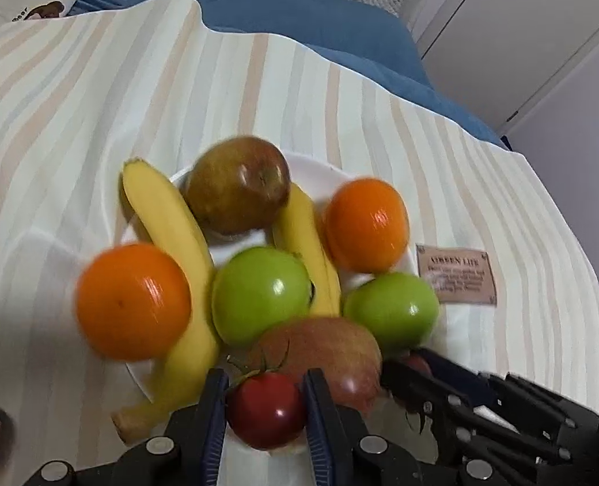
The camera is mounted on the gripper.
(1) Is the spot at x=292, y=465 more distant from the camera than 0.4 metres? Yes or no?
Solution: no
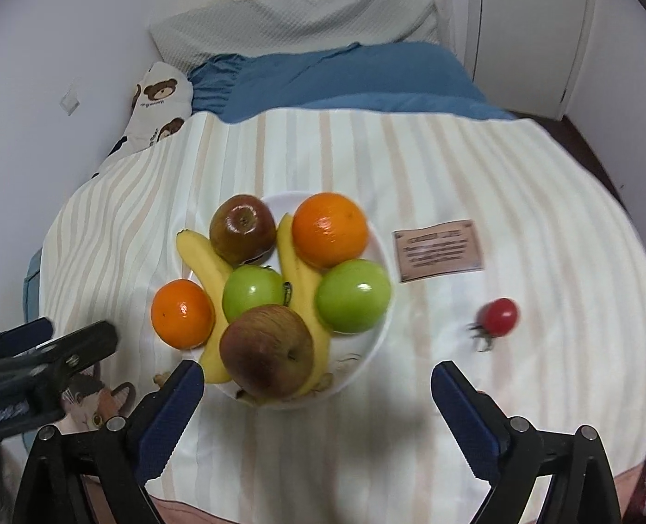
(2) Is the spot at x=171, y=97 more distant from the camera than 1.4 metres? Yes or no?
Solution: no
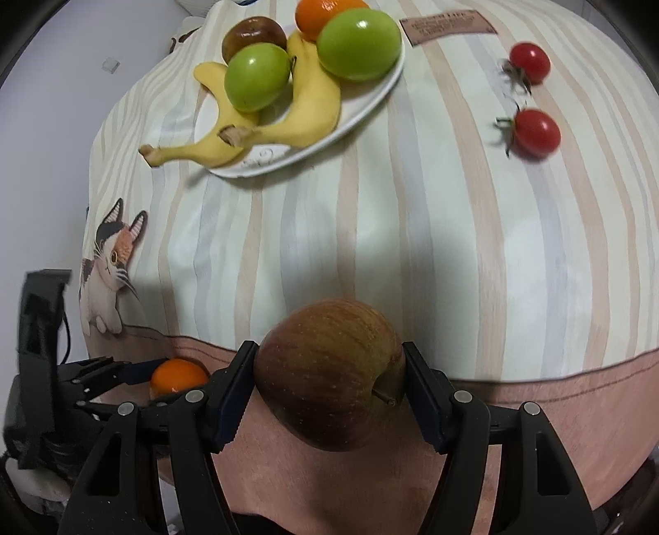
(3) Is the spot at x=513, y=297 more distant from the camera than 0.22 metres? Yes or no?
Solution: no
